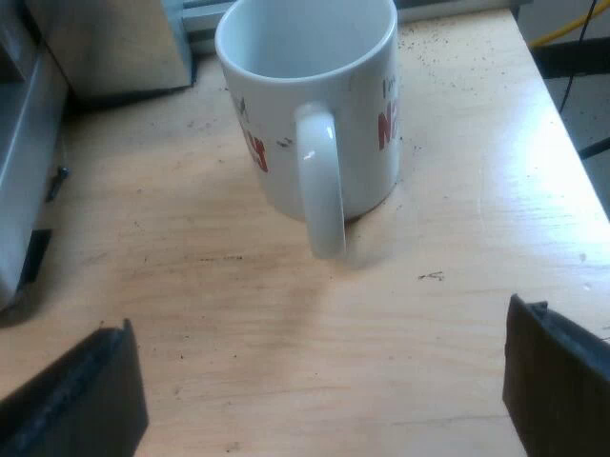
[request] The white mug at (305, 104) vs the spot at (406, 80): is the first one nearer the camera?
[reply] Yes.
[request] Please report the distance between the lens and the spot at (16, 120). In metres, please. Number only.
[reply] 0.318
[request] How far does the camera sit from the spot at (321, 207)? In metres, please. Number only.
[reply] 0.235
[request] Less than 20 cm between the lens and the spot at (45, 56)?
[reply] No.
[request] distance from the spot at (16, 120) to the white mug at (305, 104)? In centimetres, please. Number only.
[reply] 17.5
